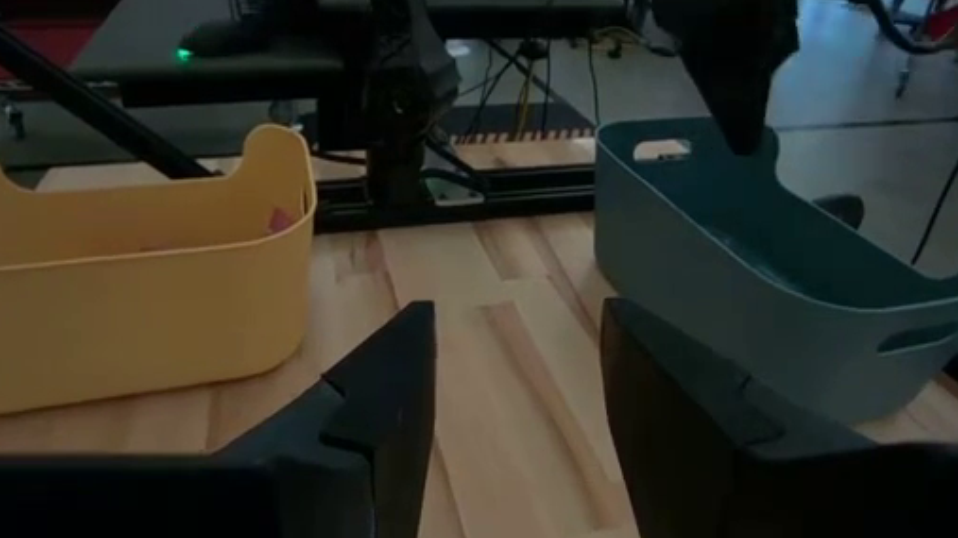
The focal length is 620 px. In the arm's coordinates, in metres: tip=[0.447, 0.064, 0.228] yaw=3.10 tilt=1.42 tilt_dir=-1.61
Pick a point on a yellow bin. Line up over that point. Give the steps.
Yellow bin: pixel (51, 299)
Going straight down, the gripper lands: below the image
Offset right in the image ~ -0.225 m
Offset up in the image ~ 0.180 m
Image right, in the arm's axes = (cos(yaw), sin(yaw)) = (cos(3.10), sin(3.10)) = (-0.999, 0.042)
Image up, in the arm's axes = (-sin(yaw), cos(yaw)) = (-0.042, -0.999)
Move = offset right * image right + offset up * image up = -0.225 * (-0.999, 0.042) + 0.180 * (-0.042, -0.999) = (0.217, -0.189) m
New position = tip + move = (0.447, 0.064) + (0.217, -0.189) = (0.664, -0.125) m
Length of the move = sqrt(0.217**2 + (-0.189)**2) = 0.288 m
Already lined up (within 0.02 m)? 0.288 >= 0.02, so no
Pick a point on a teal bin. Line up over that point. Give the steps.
Teal bin: pixel (724, 252)
Going straight down, the gripper lands: below the image
Offset right in the image ~ 0.156 m
Offset up in the image ~ 0.224 m
Image right, in the arm's axes = (cos(yaw), sin(yaw)) = (cos(3.10), sin(3.10)) = (-0.999, 0.042)
Image up, in the arm's axes = (-sin(yaw), cos(yaw)) = (-0.042, -0.999)
Move = offset right * image right + offset up * image up = 0.156 * (-0.999, 0.042) + 0.224 * (-0.042, -0.999) = (-0.165, -0.217) m
New position = tip + move = (0.447, 0.064) + (-0.165, -0.217) = (0.282, -0.153) m
Length of the move = sqrt((-0.165)**2 + (-0.217)**2) = 0.273 m
Already lined up (within 0.02 m)? 0.273 >= 0.02, so no
